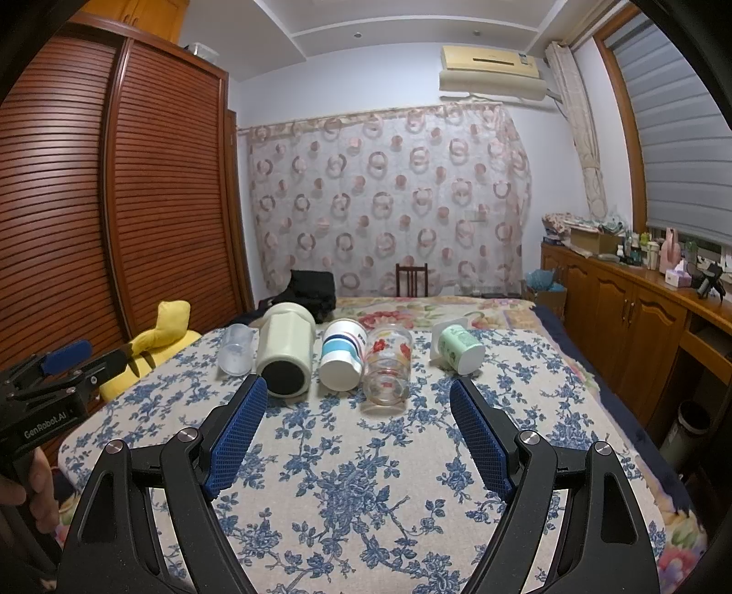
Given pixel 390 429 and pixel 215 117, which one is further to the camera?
pixel 215 117

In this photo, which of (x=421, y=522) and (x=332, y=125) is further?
(x=332, y=125)

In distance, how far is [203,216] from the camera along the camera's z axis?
1.107 metres

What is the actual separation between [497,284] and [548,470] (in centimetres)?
220.5

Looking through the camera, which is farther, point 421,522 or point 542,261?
point 542,261

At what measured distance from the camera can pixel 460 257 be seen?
2029mm

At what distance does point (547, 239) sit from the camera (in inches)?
71.02

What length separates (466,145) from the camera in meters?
1.754

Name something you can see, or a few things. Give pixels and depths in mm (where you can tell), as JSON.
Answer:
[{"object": "flowered glass", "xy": [388, 363]}, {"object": "clear plastic cup", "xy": [235, 349]}, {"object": "floral bedspread", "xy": [366, 479], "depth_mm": 211}, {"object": "wooden cabinet", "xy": [641, 320]}, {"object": "green mug", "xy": [457, 347], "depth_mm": 344}, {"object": "big cream mug", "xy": [284, 349], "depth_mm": 320}]

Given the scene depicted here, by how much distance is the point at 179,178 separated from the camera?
0.918m

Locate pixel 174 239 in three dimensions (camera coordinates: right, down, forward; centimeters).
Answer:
(-74.1, -25.5, 93.7)

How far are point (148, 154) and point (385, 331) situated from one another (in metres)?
1.077

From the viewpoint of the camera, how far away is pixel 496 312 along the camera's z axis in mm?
1203

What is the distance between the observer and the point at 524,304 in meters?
1.268

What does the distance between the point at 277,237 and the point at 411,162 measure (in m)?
1.234

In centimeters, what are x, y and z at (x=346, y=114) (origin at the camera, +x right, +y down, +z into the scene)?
(-9.5, -147.0, 184.6)

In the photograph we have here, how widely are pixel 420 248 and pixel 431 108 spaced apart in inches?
44.14

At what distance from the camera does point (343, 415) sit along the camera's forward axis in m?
0.298
